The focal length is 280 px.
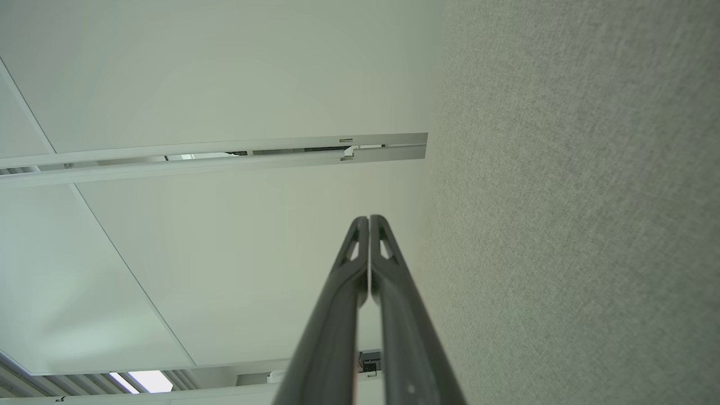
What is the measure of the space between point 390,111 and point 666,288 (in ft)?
2.143

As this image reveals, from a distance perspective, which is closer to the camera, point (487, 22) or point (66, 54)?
point (487, 22)

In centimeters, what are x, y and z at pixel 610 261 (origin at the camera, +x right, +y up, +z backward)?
(12.2, -2.9, -13.2)

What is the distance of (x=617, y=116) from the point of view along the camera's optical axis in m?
0.124

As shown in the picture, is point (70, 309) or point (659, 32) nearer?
point (659, 32)

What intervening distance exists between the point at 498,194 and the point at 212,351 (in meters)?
1.442

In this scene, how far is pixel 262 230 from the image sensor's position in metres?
0.886

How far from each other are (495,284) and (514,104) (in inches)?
5.63

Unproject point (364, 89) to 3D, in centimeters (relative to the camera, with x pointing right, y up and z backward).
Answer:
(1.0, 27.1, -67.0)

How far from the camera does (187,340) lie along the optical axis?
3.851ft

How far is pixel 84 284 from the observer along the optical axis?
37.37 inches

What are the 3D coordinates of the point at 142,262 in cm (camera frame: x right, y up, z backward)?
(-74.1, -20.7, -92.6)

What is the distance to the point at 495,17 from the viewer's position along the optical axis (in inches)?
8.34

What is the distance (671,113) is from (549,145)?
63 millimetres

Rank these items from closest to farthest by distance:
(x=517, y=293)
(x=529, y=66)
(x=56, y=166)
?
1. (x=529, y=66)
2. (x=517, y=293)
3. (x=56, y=166)

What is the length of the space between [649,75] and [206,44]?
2.395 feet

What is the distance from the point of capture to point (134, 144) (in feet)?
2.324

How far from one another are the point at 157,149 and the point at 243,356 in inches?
39.49

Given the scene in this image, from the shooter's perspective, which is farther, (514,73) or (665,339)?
(514,73)

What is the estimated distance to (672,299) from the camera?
10.7 cm

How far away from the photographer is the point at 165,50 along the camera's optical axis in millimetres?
598

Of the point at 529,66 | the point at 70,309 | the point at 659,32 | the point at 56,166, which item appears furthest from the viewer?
the point at 70,309

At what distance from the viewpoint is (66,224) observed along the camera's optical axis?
31.90 inches
